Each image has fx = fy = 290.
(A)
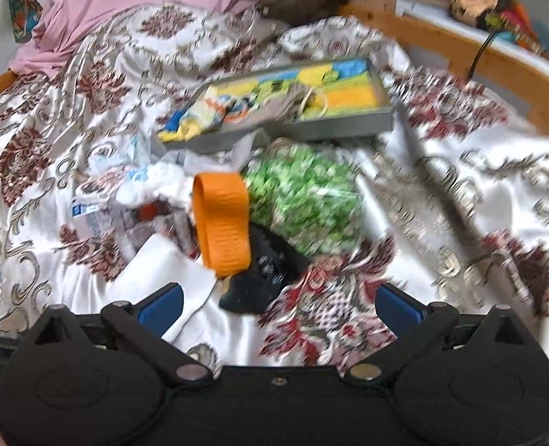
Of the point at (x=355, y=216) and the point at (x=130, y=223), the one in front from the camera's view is the point at (x=355, y=216).
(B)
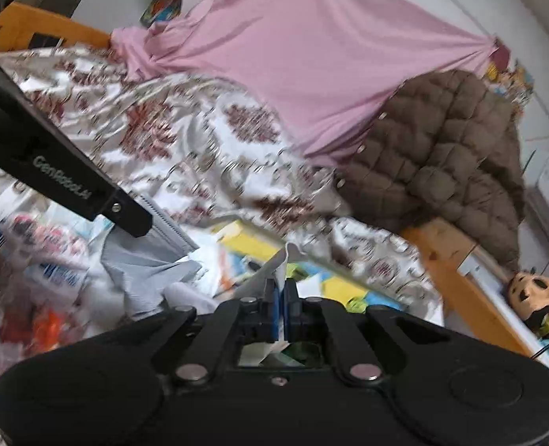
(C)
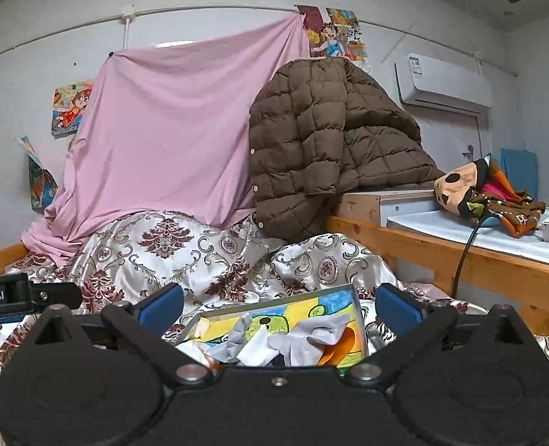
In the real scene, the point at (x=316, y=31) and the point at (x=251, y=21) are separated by 15.7 inches, point to point.
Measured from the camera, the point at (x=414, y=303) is 3.9 inches away.
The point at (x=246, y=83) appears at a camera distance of 53.0 inches.
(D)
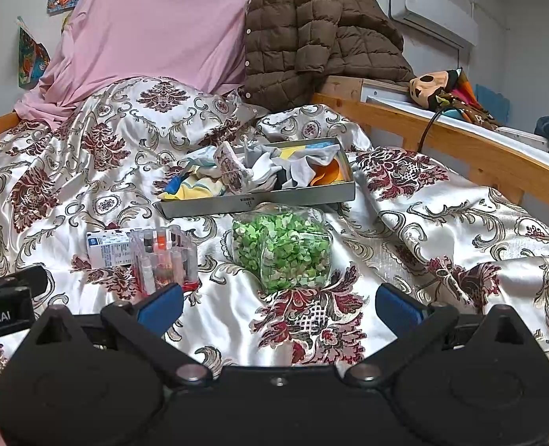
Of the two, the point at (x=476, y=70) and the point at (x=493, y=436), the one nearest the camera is the point at (x=493, y=436).
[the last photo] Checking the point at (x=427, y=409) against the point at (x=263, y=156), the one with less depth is the point at (x=427, y=409).
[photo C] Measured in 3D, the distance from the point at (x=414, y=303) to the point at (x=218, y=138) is 51.1 inches.
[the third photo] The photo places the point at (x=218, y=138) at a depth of 50.8 inches.
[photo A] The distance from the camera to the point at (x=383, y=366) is 2.3 inches.
